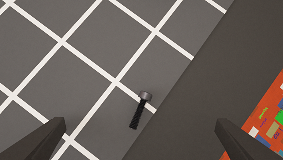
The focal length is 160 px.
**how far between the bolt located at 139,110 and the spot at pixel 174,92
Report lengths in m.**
0.030

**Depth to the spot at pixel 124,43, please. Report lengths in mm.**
120

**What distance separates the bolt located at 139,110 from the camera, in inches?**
4.2

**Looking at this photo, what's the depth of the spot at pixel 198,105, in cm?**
11.9

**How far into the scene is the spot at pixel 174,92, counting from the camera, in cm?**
11.9

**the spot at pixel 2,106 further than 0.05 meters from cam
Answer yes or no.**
Yes.

